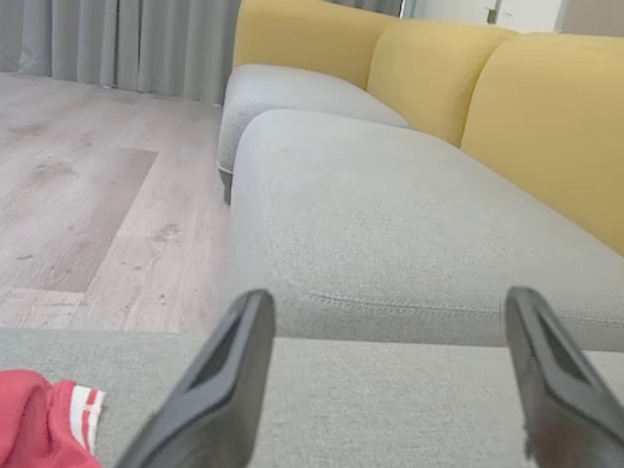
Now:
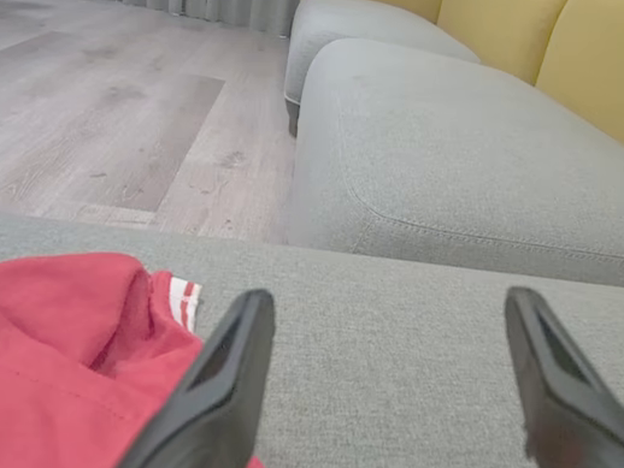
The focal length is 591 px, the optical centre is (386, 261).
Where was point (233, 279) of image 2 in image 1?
[141, 381]
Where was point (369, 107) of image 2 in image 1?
[294, 181]
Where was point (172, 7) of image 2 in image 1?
[104, 80]
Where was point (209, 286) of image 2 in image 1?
[114, 391]
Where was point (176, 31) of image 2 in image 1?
[107, 104]
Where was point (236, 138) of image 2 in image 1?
[170, 210]
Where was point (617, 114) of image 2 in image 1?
[536, 172]
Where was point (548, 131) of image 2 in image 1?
[468, 194]
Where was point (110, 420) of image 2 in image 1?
out of view
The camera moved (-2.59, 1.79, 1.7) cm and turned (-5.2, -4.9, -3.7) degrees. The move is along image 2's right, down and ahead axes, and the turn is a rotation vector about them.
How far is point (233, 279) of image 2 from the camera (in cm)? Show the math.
Match in image 1: (141, 381)
Lens distortion: small
With the camera's turn undone = (141, 381) rotated by (5.2, 4.9, 3.7) degrees = (196, 310)
Parallax in x = 196 − 233 = -37 px
Pixels from centre = 196 − 386 = -190 px
Depth = (focal length × move right − pixels from centre × move ahead) / parallax = (591 × (-2.59) − (-190) × 1.7) / (-37) = (-1530.69 − (-323)) / (-37) = -1207.69 / (-37) = 32.6 cm
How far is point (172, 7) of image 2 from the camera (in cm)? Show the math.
Match in image 1: (104, 80)
Lens distortion: small
With the camera's turn undone = (104, 80) rotated by (5.2, 4.9, 3.7) degrees = (169, 11)
Parallax in y = 11 − 7 = 4 px, too small to triangulate
Depth by eye ≈ 323.8 cm
